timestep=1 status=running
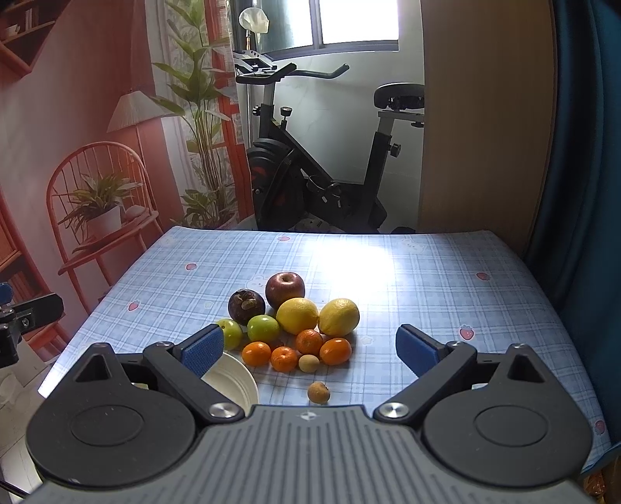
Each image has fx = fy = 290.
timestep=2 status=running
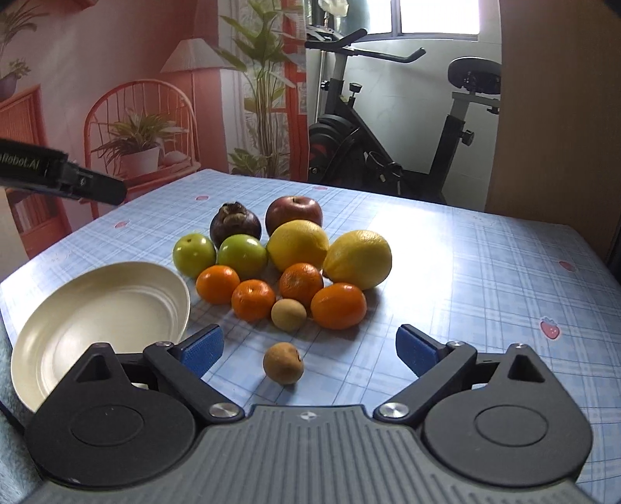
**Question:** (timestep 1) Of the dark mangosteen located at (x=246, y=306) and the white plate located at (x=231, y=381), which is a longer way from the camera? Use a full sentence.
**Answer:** Comparing the white plate located at (x=231, y=381) and the dark mangosteen located at (x=246, y=306), the more distant object is the dark mangosteen.

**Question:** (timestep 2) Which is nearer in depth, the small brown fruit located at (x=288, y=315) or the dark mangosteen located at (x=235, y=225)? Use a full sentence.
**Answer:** Comparing the small brown fruit located at (x=288, y=315) with the dark mangosteen located at (x=235, y=225), the nearer to the camera is the small brown fruit.

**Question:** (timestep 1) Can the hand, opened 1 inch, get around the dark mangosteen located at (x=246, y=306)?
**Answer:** no

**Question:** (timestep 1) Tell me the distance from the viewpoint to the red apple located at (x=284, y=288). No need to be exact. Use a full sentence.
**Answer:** The distance between the lens and the red apple located at (x=284, y=288) is 18 inches.

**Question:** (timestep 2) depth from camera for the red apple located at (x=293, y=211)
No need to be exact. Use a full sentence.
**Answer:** The depth of the red apple located at (x=293, y=211) is 12 inches.

